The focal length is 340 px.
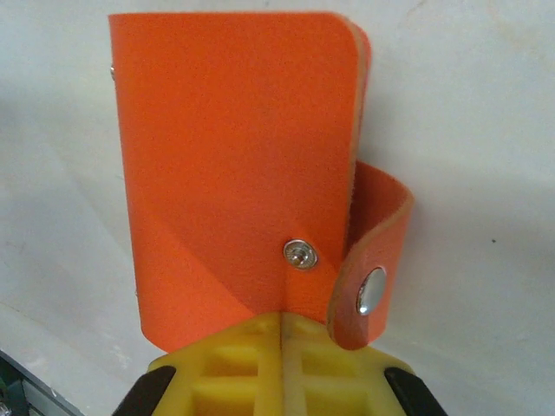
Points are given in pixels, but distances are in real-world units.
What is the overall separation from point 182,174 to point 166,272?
0.034 meters

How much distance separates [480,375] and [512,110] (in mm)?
65

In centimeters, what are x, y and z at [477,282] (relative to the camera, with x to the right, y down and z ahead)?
(4.7, 1.8, 7.9)

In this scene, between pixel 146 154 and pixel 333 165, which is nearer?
pixel 333 165

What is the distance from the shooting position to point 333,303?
64 mm

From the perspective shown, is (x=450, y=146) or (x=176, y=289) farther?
(x=176, y=289)

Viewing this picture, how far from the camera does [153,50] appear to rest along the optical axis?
7.6cm

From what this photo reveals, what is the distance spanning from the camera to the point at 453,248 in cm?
7.9

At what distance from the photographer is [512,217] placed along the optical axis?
0.072 m

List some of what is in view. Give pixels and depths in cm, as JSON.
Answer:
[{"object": "round snap button", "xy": [301, 255], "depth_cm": 7.9}]

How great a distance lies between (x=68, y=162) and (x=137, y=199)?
0.212ft

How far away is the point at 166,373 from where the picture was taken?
62 mm

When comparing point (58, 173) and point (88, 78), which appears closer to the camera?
point (88, 78)

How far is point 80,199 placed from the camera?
0.144 meters

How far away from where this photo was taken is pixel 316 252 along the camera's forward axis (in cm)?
7.8

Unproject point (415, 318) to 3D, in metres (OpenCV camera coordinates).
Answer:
(0.037, 0.029, 0.089)

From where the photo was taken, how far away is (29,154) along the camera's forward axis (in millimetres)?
152
